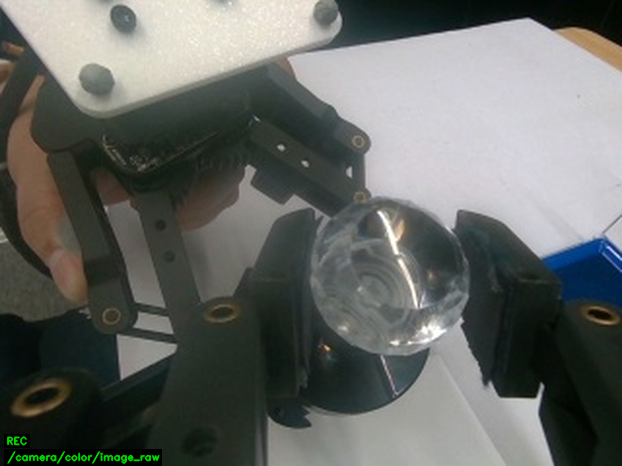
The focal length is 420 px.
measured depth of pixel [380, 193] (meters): 0.29
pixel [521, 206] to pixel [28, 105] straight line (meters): 0.28
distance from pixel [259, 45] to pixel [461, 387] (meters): 0.18
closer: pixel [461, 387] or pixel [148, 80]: pixel [148, 80]
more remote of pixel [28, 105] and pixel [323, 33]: pixel [28, 105]
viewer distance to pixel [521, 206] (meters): 0.28
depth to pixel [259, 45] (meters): 0.09
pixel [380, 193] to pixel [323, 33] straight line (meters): 0.20
